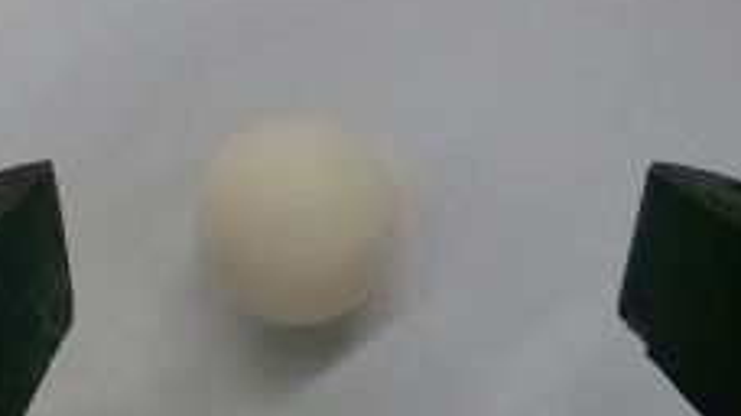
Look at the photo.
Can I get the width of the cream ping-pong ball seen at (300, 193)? In reality, the cream ping-pong ball seen at (300, 193) is 0.04 m wide.
